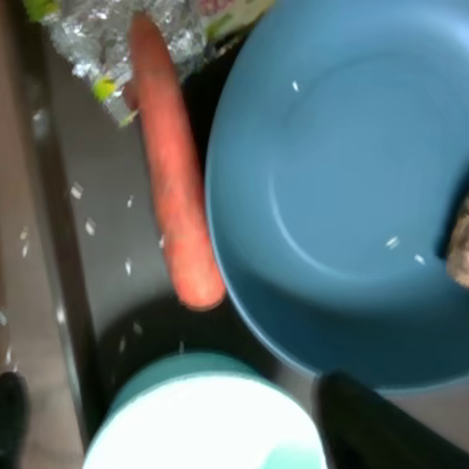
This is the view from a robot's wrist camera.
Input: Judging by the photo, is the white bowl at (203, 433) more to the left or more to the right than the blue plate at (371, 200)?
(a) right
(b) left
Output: b
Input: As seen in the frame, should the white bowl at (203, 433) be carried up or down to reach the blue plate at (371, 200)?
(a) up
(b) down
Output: a
